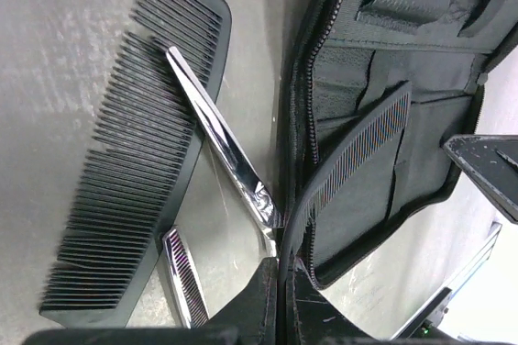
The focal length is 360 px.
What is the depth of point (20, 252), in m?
0.103
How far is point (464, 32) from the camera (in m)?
0.207
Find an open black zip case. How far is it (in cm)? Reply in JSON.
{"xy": [422, 55], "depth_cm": 19.5}
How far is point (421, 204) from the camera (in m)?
0.285
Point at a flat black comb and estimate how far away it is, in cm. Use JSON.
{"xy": [133, 161], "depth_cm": 11.5}
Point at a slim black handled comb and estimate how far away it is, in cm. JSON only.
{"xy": [358, 151], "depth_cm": 18.7}
